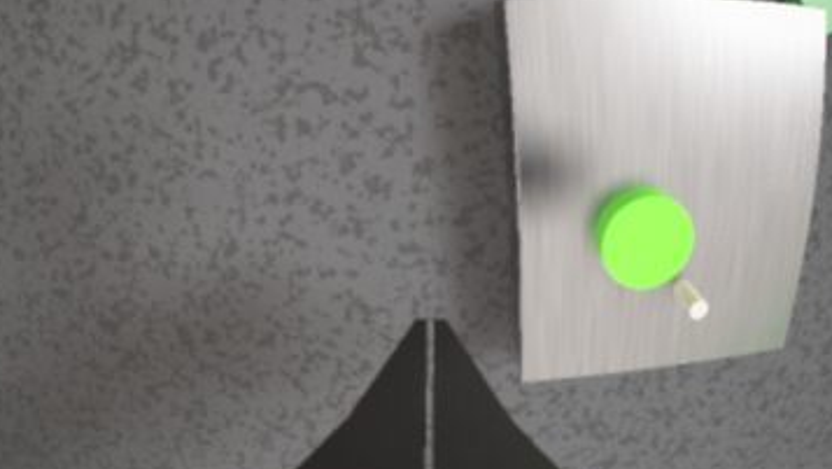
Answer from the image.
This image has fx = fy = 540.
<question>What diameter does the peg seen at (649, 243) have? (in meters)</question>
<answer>approximately 0.026 meters</answer>
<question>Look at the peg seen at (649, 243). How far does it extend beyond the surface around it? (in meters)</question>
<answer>approximately 0.008 meters</answer>
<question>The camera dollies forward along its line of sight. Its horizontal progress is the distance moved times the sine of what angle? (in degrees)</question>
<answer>approximately 22 degrees</answer>
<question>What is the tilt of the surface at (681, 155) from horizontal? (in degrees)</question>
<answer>approximately 0 degrees</answer>
